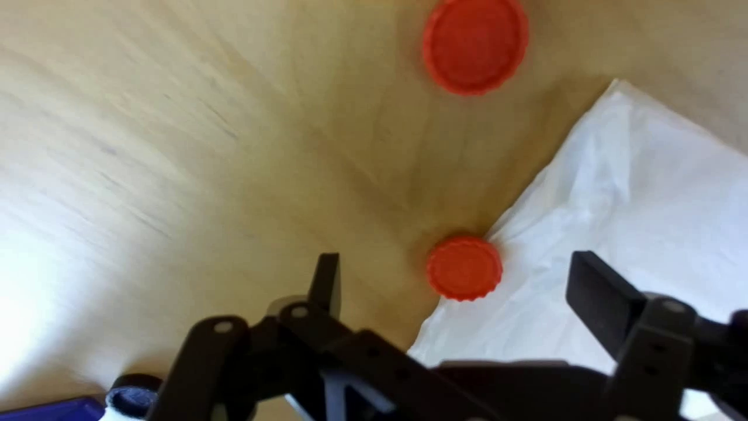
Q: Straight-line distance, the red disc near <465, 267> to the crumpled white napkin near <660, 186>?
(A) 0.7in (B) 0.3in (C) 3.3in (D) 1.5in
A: (C) 3.3in
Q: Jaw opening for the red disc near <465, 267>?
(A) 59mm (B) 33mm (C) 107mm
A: (B) 33mm
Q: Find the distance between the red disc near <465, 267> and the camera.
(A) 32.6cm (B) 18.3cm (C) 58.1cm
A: (B) 18.3cm
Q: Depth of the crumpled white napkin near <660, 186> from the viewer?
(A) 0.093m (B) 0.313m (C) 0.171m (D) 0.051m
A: (C) 0.171m
